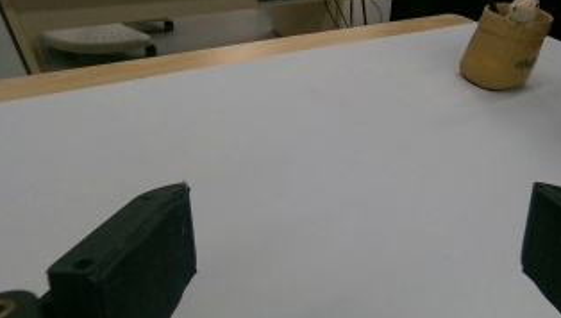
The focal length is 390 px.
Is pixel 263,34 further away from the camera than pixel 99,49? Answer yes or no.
Yes

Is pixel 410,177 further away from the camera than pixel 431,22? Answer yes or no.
No

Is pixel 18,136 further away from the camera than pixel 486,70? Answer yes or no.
No

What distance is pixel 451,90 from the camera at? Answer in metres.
Maybe 0.422 meters.

